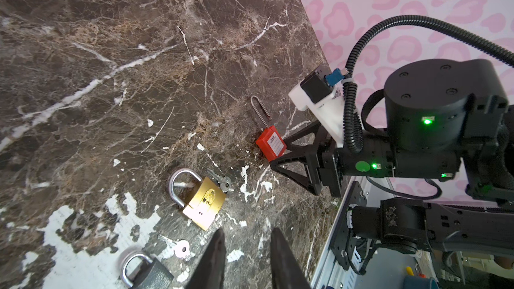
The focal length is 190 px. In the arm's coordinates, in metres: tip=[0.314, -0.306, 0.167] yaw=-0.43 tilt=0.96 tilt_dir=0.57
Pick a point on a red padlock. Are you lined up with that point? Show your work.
Red padlock: at (270, 142)
Going straight down, the gripper lands at: (156, 214)
Offset right in the picture ≈ 0.158 m
Offset up in the picture ≈ 0.094 m
Picture right, in the arm's axes = (cos(yaw), sin(yaw)) = (cos(-0.43), sin(-0.43)) = (0.909, -0.417)
Picture up, in the arm's axes = (-sin(yaw), cos(yaw)) = (0.417, 0.909)
Move = offset right · picture right + offset up · picture up = 0.158 · (0.909, -0.417) + 0.094 · (0.417, 0.909) = (0.183, 0.020) m
Goal = tip + move = (0.314, -0.306) + (0.183, 0.020) = (0.497, -0.286) m
Length of the move = √(0.183² + 0.020²) = 0.184 m
Lined up (within 0.02 m)? 0.184 ≥ 0.02, so no
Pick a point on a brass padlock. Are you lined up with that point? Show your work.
Brass padlock: at (201, 209)
Going straight down, the gripper lands at: (156, 214)
Offset right in the picture ≈ 0.046 m
Offset up in the picture ≈ 0.003 m
Picture right, in the arm's axes = (cos(yaw), sin(yaw)) = (cos(-0.43), sin(-0.43)) = (0.909, -0.417)
Picture up, in the arm's axes = (-sin(yaw), cos(yaw)) = (0.417, 0.909)
Move = offset right · picture right + offset up · picture up = 0.046 · (0.909, -0.417) + 0.003 · (0.417, 0.909) = (0.043, -0.016) m
Goal = tip + move = (0.314, -0.306) + (0.043, -0.016) = (0.357, -0.322) m
Length of the move = √(0.043² + (-0.016)²) = 0.046 m
Lined up (within 0.02 m)? 0.046 ≥ 0.02, so no
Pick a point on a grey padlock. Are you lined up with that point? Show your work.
Grey padlock: at (150, 284)
Going straight down, the gripper lands at: (156, 214)
Offset right in the picture ≈ -0.001 m
Offset up in the picture ≈ -0.059 m
Picture right, in the arm's axes = (cos(yaw), sin(yaw)) = (cos(-0.43), sin(-0.43)) = (0.909, -0.417)
Picture up, in the arm's axes = (-sin(yaw), cos(yaw)) = (0.417, 0.909)
Move = offset right · picture right + offset up · picture up = -0.001 · (0.909, -0.417) + (-0.059) · (0.417, 0.909) = (-0.026, -0.053) m
Goal = tip + move = (0.314, -0.306) + (-0.026, -0.053) = (0.288, -0.359) m
Length of the move = √((-0.026)² + (-0.053)²) = 0.059 m
Lined up (within 0.02 m)? 0.059 ≥ 0.02, so no
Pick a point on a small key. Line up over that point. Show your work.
Small key: at (224, 182)
Going straight down, the gripper lands at: (156, 214)
Offset right in the picture ≈ 0.086 m
Offset up in the picture ≈ 0.034 m
Picture right, in the arm's axes = (cos(yaw), sin(yaw)) = (cos(-0.43), sin(-0.43)) = (0.909, -0.417)
Picture up, in the arm's axes = (-sin(yaw), cos(yaw)) = (0.417, 0.909)
Move = offset right · picture right + offset up · picture up = 0.086 · (0.909, -0.417) + 0.034 · (0.417, 0.909) = (0.092, -0.005) m
Goal = tip + move = (0.314, -0.306) + (0.092, -0.005) = (0.406, -0.311) m
Length of the move = √(0.092² + (-0.005)²) = 0.092 m
Lined up already (within 0.02 m)? 0.092 ≥ 0.02, so no
